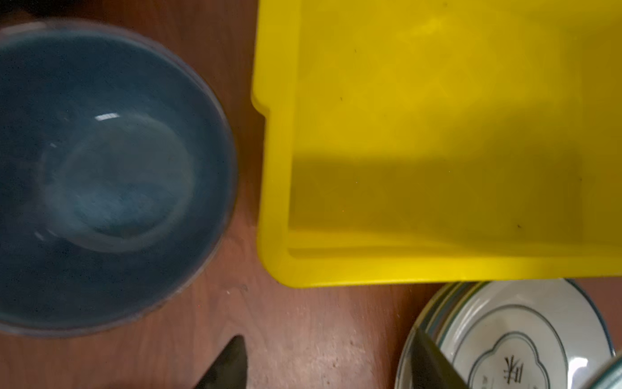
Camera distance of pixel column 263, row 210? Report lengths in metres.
0.139 metres
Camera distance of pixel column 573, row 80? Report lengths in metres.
0.312 metres
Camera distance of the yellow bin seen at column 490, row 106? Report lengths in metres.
0.282 metres
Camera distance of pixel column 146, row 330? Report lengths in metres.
0.217 metres
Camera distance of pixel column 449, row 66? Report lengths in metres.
0.269 metres
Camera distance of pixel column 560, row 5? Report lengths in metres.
0.271 metres
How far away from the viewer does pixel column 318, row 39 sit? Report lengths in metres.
0.237 metres
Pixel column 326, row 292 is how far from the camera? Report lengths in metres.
0.247 metres
